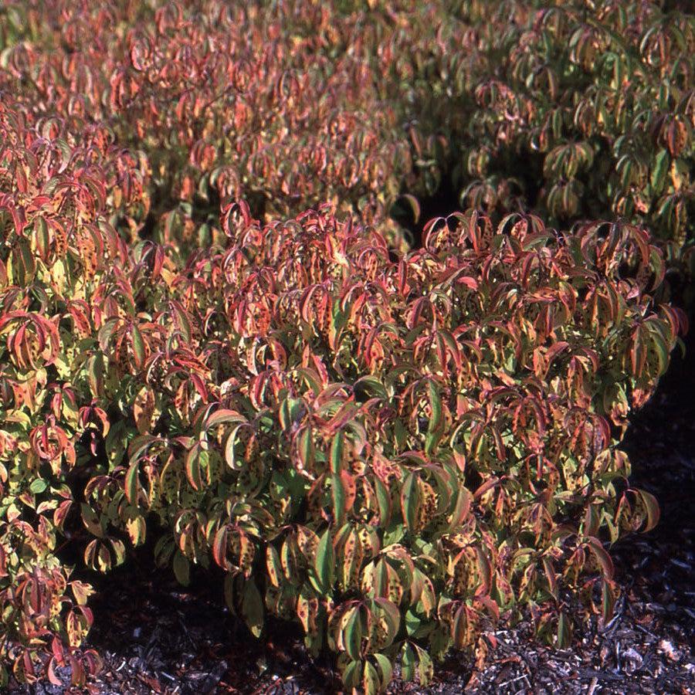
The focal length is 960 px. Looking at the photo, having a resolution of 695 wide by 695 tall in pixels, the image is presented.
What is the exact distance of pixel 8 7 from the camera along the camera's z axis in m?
4.90

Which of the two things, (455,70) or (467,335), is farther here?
(455,70)

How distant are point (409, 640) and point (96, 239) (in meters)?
1.46

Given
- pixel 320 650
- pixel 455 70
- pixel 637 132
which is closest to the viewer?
pixel 320 650

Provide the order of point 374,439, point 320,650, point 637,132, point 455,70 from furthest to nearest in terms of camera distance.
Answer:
point 455,70 > point 637,132 > point 320,650 > point 374,439

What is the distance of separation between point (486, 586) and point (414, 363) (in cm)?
62

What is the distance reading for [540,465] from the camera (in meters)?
2.58

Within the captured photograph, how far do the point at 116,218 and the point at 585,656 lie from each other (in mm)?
2529

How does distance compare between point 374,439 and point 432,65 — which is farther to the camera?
point 432,65

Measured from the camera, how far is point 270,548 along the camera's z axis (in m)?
2.47

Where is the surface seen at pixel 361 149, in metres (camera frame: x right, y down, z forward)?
(0.06, -0.84, 4.08)

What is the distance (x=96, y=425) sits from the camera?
110 inches

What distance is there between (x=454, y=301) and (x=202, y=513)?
0.92 metres

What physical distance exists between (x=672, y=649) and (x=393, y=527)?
108 cm

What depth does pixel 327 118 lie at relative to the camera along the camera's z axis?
4.12 m

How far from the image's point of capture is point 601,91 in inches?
154

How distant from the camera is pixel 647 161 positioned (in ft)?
12.6

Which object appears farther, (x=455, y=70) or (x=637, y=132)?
(x=455, y=70)

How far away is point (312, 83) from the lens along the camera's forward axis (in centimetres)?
440

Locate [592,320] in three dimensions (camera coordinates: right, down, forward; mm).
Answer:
(693, -75, 2711)

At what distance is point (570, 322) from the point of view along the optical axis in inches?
108

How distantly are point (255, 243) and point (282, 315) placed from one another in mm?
379

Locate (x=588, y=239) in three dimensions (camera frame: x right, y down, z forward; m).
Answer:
(0.70, -0.31, 2.78)
